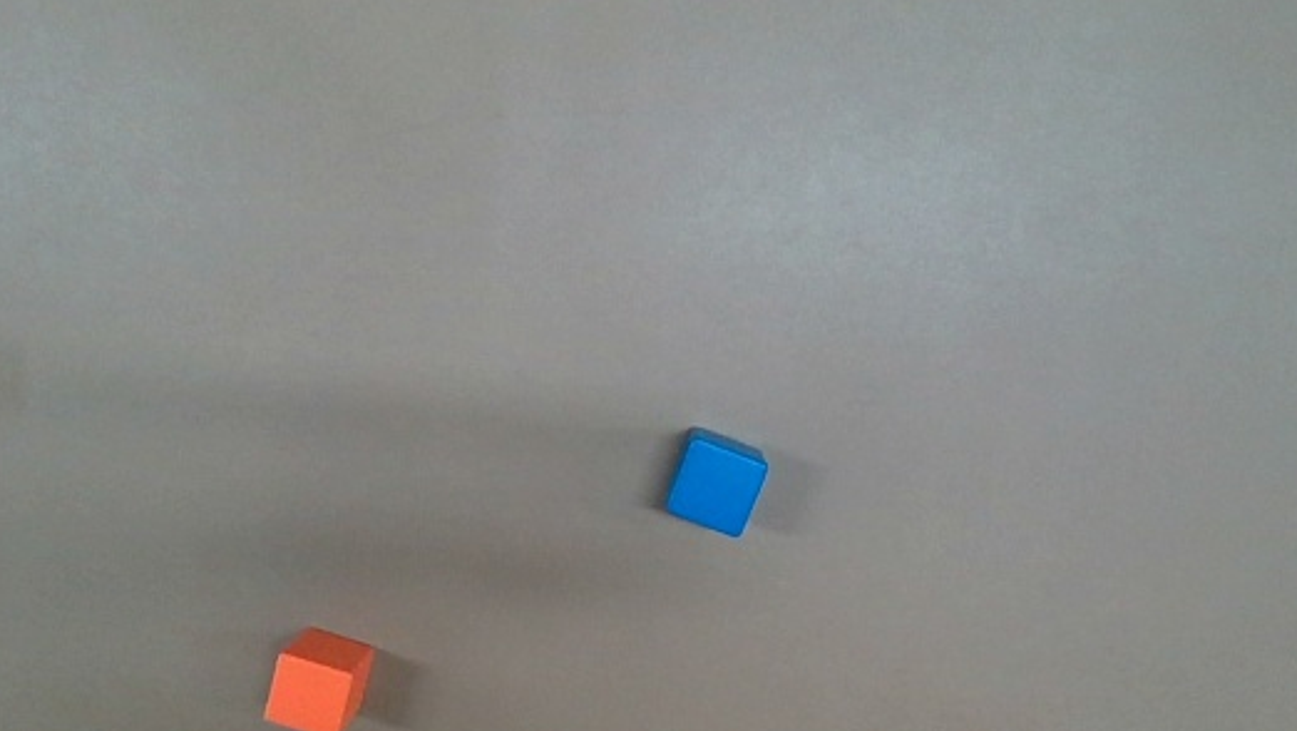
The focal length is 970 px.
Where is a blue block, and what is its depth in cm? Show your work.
Position in the image: (716, 483)
Edge pixels: (704, 524), (731, 442)
Span in pixels = sqrt((731 - 704)^2 + (524 - 442)^2) = 86 px
Physical span ≈ 5.3 cm
Depth = focal length * physical span / span in pixels = 970 * 5.3 / 86 = 59.8 cm
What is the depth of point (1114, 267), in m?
0.595
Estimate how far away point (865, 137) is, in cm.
58.3
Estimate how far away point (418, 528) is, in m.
0.645
